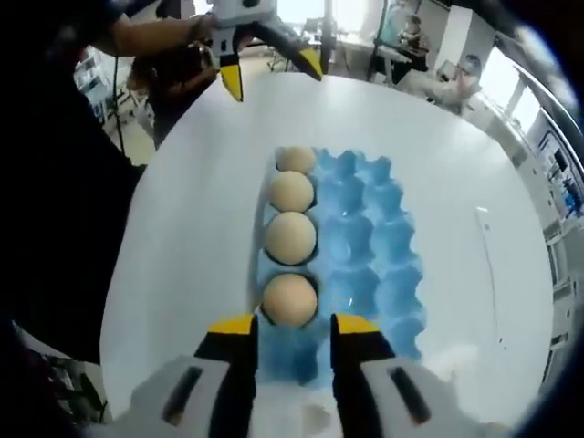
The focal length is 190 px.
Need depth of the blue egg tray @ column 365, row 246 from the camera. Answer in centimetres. 15.6 cm
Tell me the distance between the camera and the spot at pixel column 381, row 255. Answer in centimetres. 15.0 cm
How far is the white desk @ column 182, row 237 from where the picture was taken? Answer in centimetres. 18.5 cm
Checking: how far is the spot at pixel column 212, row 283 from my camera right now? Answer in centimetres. 16.4 cm
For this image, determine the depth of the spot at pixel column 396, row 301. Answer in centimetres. 14.1 cm
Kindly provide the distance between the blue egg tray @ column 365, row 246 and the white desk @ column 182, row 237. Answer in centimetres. 18.5 cm
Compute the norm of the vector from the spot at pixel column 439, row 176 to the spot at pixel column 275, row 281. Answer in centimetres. 30.8 cm
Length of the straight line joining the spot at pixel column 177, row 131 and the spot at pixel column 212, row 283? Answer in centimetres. 29.5 cm
